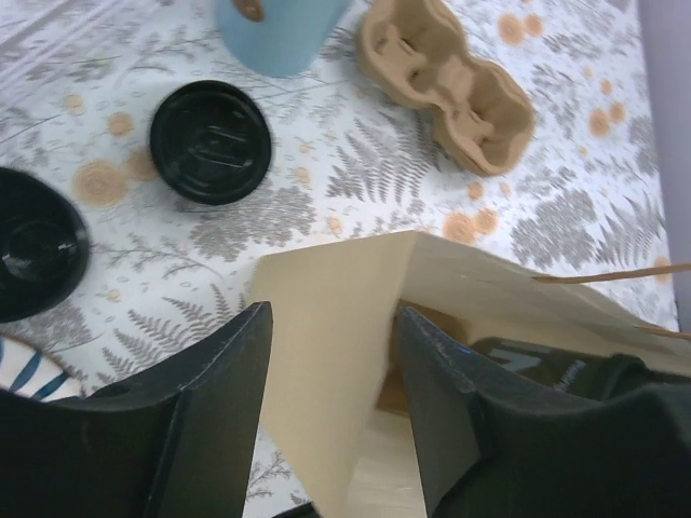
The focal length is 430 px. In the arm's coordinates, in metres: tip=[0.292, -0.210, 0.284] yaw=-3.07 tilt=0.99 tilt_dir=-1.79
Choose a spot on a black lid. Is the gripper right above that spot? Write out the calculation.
Black lid: pixel (209, 130)
Where the gripper would land: (223, 295)
Offset right in the picture ≈ -0.023 m
Offset up in the picture ≈ 0.127 m
Picture right, in the arm's axes = (cos(yaw), sin(yaw)) = (cos(-3.07), sin(-3.07)) = (-0.997, -0.072)
Picture up, in the arm's axes = (-sin(yaw), cos(yaw)) = (0.072, -0.997)
Move = offset right · picture right + offset up · picture up = -0.023 · (-0.997, -0.072) + 0.127 · (0.072, -0.997) = (0.032, -0.125) m
New position = tip + move = (0.292, -0.210) + (0.032, -0.125) = (0.324, -0.335) m
Length of the move = √(0.032² + (-0.125)²) = 0.129 m
Lined up (within 0.02 m)? 0.129 ≥ 0.02, so no
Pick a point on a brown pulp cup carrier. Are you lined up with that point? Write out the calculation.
Brown pulp cup carrier: pixel (414, 53)
Where the gripper would land: (223, 295)
Offset right in the picture ≈ 0.187 m
Offset up in the picture ≈ 0.254 m
Picture right, in the arm's axes = (cos(yaw), sin(yaw)) = (cos(-3.07), sin(-3.07)) = (-0.997, -0.072)
Picture up, in the arm's axes = (-sin(yaw), cos(yaw)) = (0.072, -0.997)
Move = offset right · picture right + offset up · picture up = 0.187 · (-0.997, -0.072) + 0.254 · (0.072, -0.997) = (-0.168, -0.267) m
New position = tip + move = (0.292, -0.210) + (-0.168, -0.267) = (0.124, -0.477) m
Length of the move = √((-0.168)² + (-0.267)²) = 0.315 m
Lined up (within 0.02 m)? 0.315 ≥ 0.02, so no
